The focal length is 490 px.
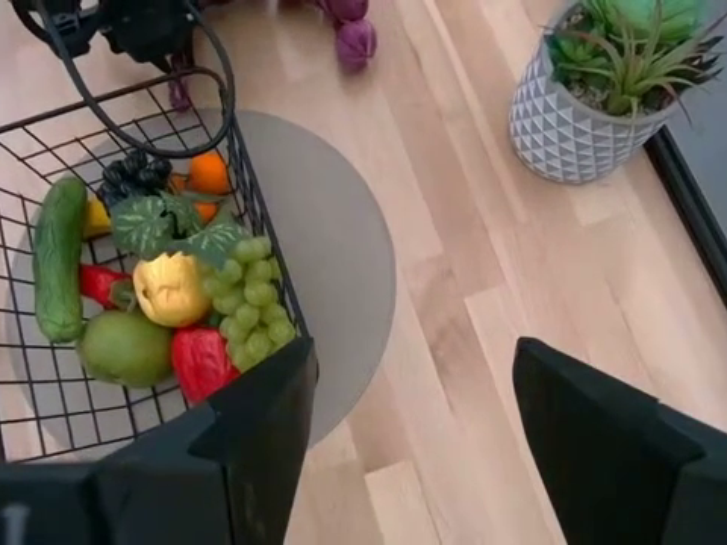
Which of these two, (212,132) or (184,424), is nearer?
(184,424)

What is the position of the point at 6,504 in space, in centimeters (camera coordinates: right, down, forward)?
(-2.6, 1.7, 3.7)

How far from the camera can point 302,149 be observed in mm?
508

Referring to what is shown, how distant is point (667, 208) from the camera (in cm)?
48.2

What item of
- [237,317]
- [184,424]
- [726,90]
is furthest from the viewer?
[726,90]

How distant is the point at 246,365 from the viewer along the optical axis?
351 millimetres

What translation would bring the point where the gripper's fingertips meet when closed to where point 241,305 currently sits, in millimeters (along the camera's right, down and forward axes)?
(-100, 5, 245)

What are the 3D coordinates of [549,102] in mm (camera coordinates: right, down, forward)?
(155, -142, 404)

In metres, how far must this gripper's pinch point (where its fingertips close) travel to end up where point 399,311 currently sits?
0.347

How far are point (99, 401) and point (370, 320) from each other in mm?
252

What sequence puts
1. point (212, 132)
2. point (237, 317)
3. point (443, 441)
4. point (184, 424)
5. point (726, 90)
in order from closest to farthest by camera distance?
point (184, 424)
point (237, 317)
point (443, 441)
point (212, 132)
point (726, 90)

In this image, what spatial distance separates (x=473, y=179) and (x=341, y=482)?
12.22 inches

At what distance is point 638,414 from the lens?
0.066 metres

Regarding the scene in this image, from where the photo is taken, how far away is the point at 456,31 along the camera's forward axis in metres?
0.542

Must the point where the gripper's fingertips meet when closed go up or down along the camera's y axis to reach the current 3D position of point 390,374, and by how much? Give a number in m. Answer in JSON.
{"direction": "down", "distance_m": 0.073}

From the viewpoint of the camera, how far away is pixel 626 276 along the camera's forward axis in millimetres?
462

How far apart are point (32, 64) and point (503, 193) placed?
0.535 meters

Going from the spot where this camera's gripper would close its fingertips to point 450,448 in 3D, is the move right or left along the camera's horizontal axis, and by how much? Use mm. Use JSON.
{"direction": "right", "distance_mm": 62}

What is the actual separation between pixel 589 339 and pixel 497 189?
0.168 m

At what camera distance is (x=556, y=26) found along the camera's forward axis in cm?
39.2

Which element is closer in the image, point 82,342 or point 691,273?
point 82,342

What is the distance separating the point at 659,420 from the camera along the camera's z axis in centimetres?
6.4

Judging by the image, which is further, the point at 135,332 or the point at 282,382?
the point at 135,332

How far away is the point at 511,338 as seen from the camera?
44.7cm

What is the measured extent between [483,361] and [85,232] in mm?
385

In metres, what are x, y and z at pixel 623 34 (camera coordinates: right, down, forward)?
(0.193, -0.178, 0.358)

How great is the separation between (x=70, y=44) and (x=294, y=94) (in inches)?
8.16
